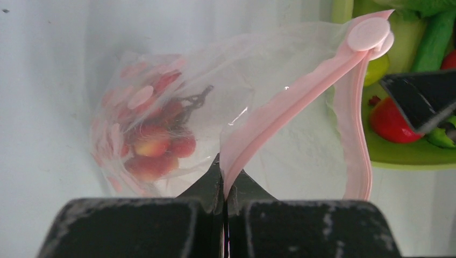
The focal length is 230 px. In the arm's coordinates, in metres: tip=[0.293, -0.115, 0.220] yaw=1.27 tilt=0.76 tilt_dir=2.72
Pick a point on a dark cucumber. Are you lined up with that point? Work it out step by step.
Dark cucumber: pixel (429, 56)
Where the gripper would land if lowered vertically: (213, 126)
Offset right in the picture ≈ 0.335 m
Offset up in the picture ≈ 0.104 m
Picture right, in the arm's axes = (cos(yaw), sin(yaw)) = (cos(1.27), sin(1.27)) = (0.296, 0.955)
Picture up, in the arm's axes = (-sin(yaw), cos(yaw)) = (-0.955, 0.296)
Move = offset right * picture right + offset up * picture up = 0.335 * (0.296, 0.955) + 0.104 * (-0.955, 0.296) = (0.000, 0.351) m
New position = tip + move = (0.293, -0.115) + (0.000, 0.351) = (0.293, 0.236) m
Length of the move = sqrt(0.000^2 + 0.351^2) = 0.351 m
Lined up (within 0.02 m)? 0.351 >= 0.02, so no
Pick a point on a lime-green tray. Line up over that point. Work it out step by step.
Lime-green tray: pixel (417, 156)
Where the gripper would land if lowered vertically: (213, 126)
Offset right in the picture ≈ 0.300 m
Offset up in the picture ≈ -0.045 m
Picture right, in the arm's axes = (cos(yaw), sin(yaw)) = (cos(1.27), sin(1.27)) = (0.296, 0.955)
Picture up, in the arm's axes = (-sin(yaw), cos(yaw)) = (-0.955, 0.296)
Move = offset right * picture right + offset up * picture up = 0.300 * (0.296, 0.955) + (-0.045) * (-0.955, 0.296) = (0.132, 0.273) m
New position = tip + move = (0.293, -0.115) + (0.132, 0.273) = (0.425, 0.158) m
Length of the move = sqrt(0.132^2 + 0.273^2) = 0.303 m
Lined up to begin with (within 0.02 m)? 0.303 >= 0.02, so no
